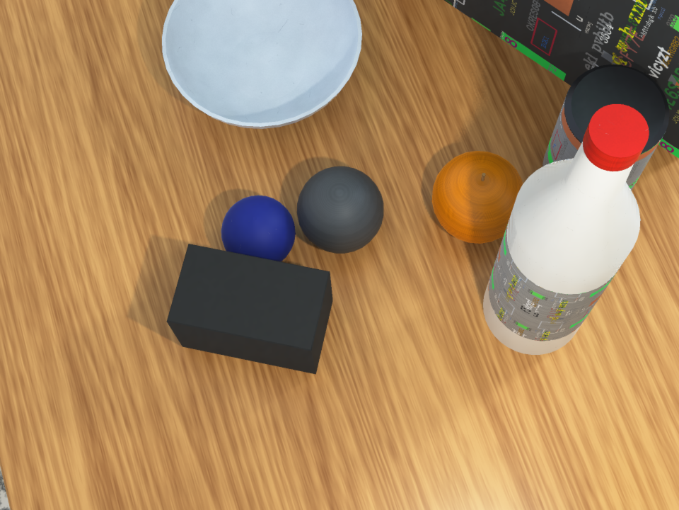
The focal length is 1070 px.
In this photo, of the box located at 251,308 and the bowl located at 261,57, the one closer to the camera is the box.
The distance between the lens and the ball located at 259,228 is 78.8 cm.
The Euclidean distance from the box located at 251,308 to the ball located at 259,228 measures 6.8 cm.
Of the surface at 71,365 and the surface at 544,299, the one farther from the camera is the surface at 71,365.
